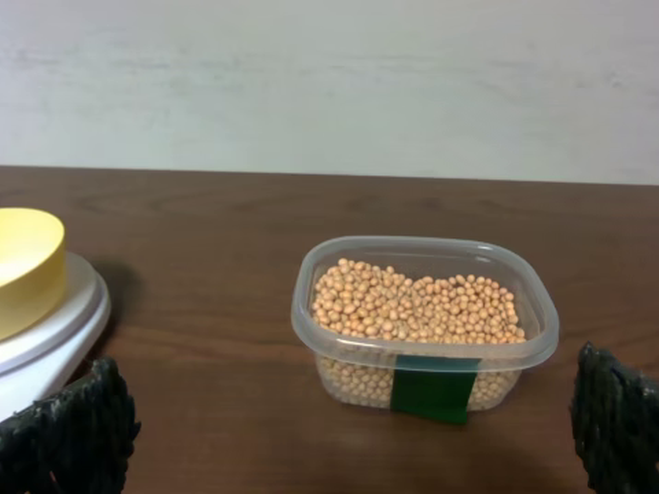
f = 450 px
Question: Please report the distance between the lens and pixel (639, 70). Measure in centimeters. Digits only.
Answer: 53.1

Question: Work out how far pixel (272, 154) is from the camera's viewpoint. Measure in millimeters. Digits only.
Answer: 612

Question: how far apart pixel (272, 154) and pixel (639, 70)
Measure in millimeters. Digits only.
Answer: 474

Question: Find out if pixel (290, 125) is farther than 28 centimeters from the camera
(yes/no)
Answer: yes

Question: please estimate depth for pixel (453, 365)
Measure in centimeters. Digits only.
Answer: 24.1

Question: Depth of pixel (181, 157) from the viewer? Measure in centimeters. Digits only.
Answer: 62.0

